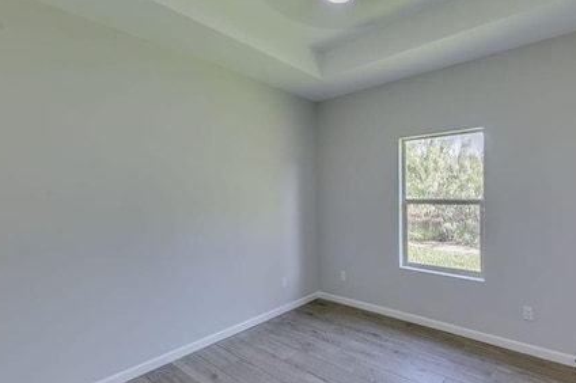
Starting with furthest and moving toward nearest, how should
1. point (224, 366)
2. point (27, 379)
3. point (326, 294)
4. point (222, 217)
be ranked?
point (326, 294) → point (222, 217) → point (224, 366) → point (27, 379)

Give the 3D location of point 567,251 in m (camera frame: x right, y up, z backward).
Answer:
(2.21, -0.48, -2.24)

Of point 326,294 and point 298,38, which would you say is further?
point 326,294

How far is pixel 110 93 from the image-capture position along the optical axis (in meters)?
2.62

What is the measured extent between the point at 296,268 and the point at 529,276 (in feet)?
8.07

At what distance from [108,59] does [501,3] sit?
2854mm

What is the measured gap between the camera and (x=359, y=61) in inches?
118

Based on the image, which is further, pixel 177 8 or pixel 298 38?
pixel 298 38

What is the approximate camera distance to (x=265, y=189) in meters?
3.67

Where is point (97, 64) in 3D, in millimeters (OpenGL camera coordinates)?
(-1323, 903, -2556)

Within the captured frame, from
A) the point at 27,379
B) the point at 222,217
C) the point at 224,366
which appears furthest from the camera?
the point at 222,217

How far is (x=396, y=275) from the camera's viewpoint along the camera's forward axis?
11.2 ft

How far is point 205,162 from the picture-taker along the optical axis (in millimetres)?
3162

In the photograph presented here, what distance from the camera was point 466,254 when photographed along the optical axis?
9.50 feet

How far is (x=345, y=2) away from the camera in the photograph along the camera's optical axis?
1.81 m

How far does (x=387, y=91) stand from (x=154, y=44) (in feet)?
7.40

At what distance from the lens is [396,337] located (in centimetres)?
295

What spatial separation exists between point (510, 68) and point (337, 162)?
205 cm

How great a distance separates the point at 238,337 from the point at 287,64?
2656 mm

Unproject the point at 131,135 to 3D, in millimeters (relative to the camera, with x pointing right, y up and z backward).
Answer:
(-1172, 431, -2716)

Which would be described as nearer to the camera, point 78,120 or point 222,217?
point 78,120

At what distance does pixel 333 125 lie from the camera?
4.04m

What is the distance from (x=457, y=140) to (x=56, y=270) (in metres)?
3.40
